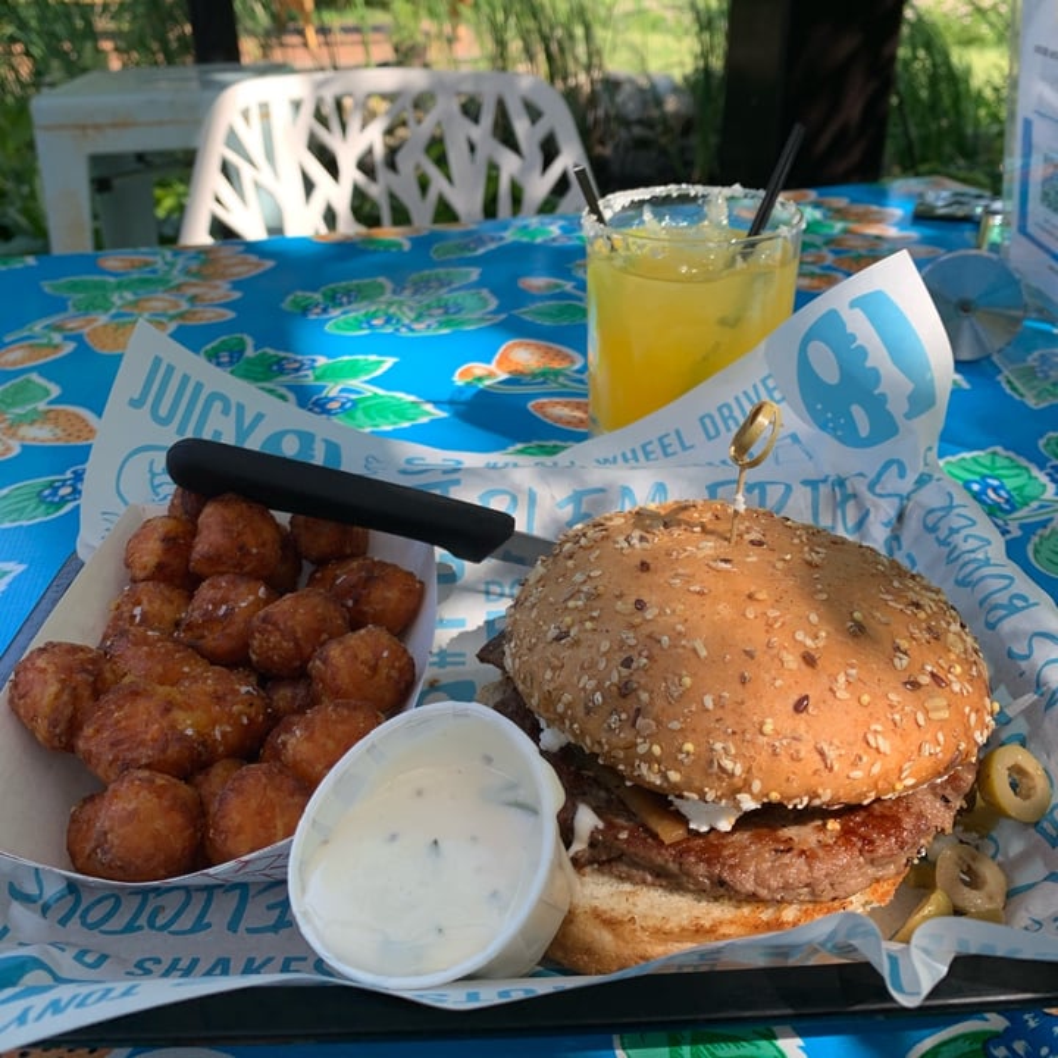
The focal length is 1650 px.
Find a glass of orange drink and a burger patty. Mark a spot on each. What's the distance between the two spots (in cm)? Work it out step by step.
Glass of orange drink: pixel (681, 290), depth: about 55.2 cm
Burger patty: pixel (754, 839), depth: about 40.2 cm
Offset across the image: about 15.6 cm
Depth offset = 55.2 - 40.2 = 15.0 cm
Straight-line distance = sqrt(offset across the image^2 + depth offset^2) = sqrt(15.6^2 + 15.0^2) = 21.6 cm
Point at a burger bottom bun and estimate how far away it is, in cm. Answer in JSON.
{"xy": [676, 922], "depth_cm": 40.0}
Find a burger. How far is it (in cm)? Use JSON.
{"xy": [736, 725], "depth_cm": 39.2}
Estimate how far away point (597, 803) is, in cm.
41.5
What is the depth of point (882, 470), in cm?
51.4
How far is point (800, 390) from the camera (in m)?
0.524
